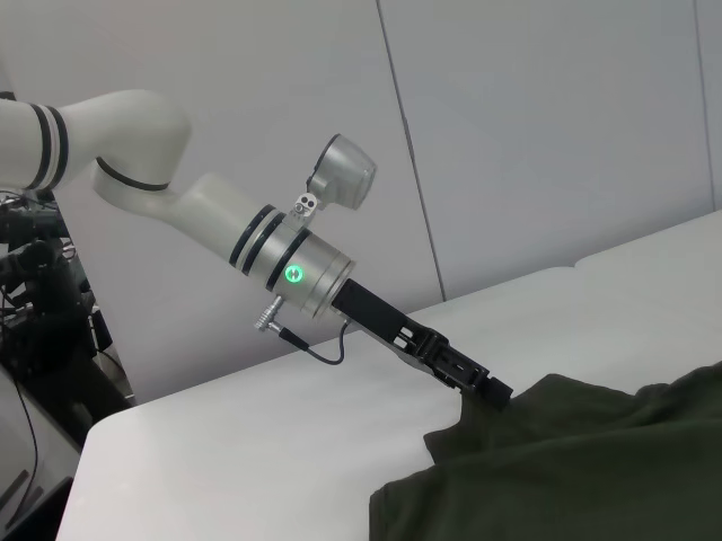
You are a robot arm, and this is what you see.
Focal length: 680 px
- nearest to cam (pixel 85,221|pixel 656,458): pixel 656,458
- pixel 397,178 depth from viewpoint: 32.0 in
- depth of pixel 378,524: 18.3 in
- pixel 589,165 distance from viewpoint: 33.7 in
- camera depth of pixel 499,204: 33.4 in
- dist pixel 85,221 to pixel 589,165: 23.7 in
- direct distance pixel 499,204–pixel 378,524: 19.1 in
